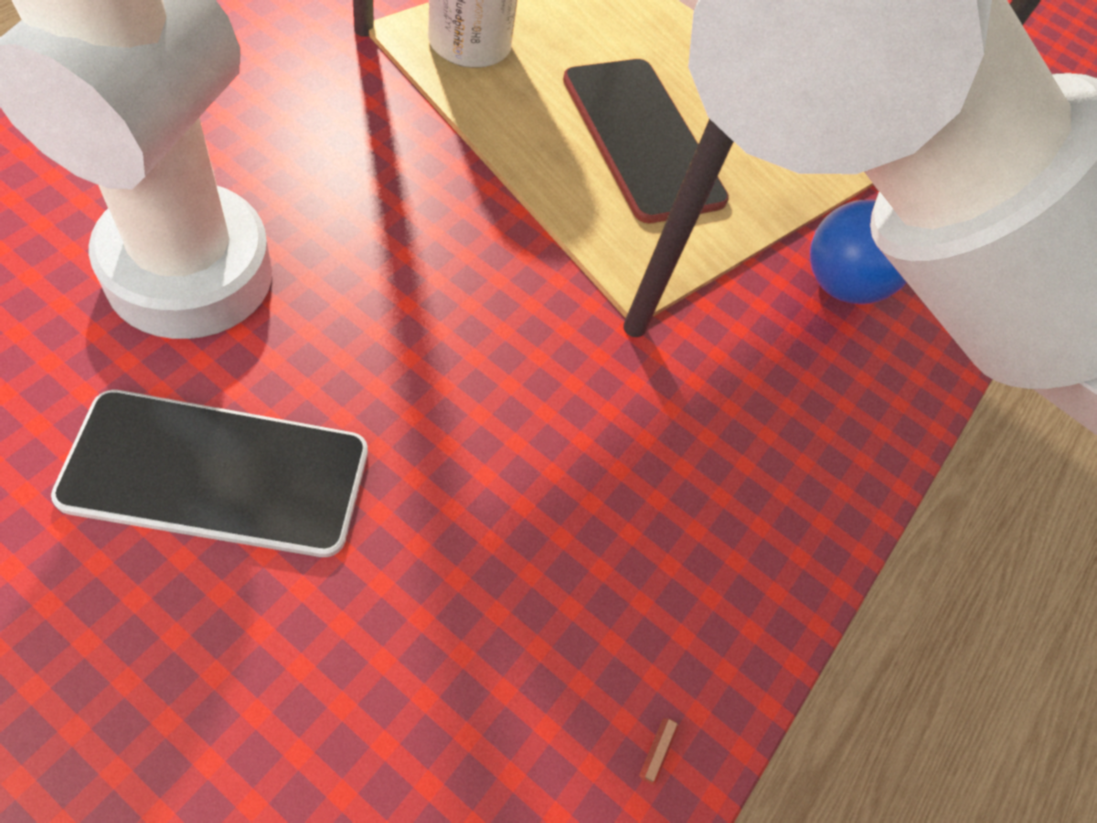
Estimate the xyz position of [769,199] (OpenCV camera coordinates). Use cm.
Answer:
(15.7, -15.1, 59.3)

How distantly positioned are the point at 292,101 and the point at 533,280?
0.700 feet

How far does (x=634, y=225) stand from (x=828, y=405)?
6.82 inches

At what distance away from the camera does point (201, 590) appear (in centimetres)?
40.5

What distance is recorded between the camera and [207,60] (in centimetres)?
36.4

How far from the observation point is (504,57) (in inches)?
24.00

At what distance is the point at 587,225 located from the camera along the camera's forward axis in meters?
0.553

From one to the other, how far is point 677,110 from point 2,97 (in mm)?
427

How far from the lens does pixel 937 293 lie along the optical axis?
0.859ft

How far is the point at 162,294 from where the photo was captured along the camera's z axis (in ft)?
1.447

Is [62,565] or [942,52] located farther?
[62,565]

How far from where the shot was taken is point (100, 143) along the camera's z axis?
0.348 meters

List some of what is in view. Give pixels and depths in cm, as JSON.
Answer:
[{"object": "phone", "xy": [638, 134], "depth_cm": 59.1}]

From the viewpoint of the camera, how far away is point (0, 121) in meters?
0.523

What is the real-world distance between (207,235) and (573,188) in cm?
24.3

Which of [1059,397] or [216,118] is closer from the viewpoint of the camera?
[1059,397]

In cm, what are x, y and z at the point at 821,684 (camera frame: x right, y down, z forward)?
(46.0, 46.0, 140.3)

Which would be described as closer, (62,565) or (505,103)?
(62,565)
